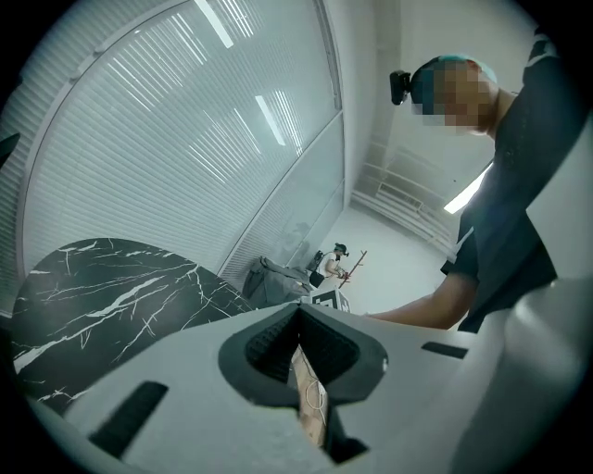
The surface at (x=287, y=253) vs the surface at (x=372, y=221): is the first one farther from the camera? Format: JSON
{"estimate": false}
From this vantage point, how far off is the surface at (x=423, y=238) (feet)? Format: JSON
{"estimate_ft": 7.5}
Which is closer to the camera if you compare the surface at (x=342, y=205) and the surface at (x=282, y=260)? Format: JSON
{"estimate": "surface at (x=282, y=260)"}
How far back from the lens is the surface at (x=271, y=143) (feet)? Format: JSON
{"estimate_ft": 2.4}
